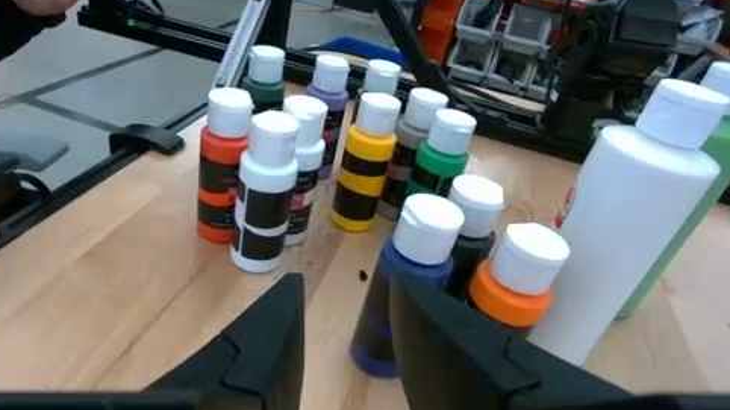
Q: A hand reaching in from which edge of the photo is less likely to knock the small orange paint bottle @ (509, 294), left or right?
A: left
Q: Does the small orange paint bottle @ (509, 294) fall inside the right half of the frame?
A: yes
